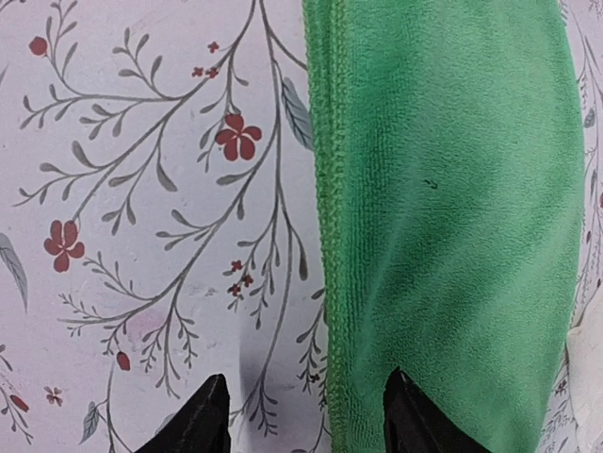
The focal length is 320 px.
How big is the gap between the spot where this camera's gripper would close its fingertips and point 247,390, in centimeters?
3.1

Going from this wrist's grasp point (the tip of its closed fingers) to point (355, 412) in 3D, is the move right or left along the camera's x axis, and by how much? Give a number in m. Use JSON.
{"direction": "right", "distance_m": 0.021}

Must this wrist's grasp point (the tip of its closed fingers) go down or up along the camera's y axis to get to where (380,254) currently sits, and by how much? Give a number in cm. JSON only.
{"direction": "up", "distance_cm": 4.2}

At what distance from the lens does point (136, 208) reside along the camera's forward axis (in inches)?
3.82

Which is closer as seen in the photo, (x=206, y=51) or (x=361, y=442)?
(x=206, y=51)

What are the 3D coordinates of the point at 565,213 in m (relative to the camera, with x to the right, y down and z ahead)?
(0.141, -0.006, 0.133)

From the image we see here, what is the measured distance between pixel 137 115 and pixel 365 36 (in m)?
0.084

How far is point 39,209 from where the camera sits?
0.089 m

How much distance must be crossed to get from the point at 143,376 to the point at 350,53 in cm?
14.1

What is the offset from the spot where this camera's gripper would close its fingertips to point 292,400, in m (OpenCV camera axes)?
(-0.006, 0.018, 0.023)

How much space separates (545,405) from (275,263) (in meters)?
0.217

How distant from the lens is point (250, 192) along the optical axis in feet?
0.342

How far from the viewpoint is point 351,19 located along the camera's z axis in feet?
0.327

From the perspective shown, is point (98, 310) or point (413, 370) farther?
point (413, 370)

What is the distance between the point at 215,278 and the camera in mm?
105

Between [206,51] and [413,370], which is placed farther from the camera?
[413,370]

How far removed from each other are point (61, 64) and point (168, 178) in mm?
64

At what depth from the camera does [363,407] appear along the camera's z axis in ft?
0.392

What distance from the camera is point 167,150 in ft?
0.319

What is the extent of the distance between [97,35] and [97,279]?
0.089 metres

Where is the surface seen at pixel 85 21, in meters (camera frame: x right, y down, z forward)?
(-0.081, -0.076, 0.084)

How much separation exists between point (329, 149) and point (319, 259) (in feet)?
0.124

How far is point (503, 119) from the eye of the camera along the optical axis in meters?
0.118

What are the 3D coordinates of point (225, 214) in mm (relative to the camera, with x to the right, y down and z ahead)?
(-25, -3, 104)

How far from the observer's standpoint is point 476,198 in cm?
11.7
